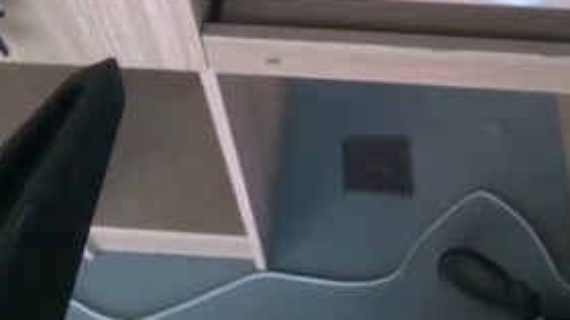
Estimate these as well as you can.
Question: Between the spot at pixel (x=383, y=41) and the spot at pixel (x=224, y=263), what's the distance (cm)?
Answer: ~65.5 centimeters.

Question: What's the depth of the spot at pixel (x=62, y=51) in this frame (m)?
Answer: ~0.576 meters.

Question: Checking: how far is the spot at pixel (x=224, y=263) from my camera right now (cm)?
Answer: ~111.1 centimeters.

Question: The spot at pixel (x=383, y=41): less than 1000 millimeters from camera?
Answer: Yes.

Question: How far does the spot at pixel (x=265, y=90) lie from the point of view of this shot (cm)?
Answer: ~95.4 centimeters.

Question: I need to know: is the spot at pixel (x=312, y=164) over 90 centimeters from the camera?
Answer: Yes.

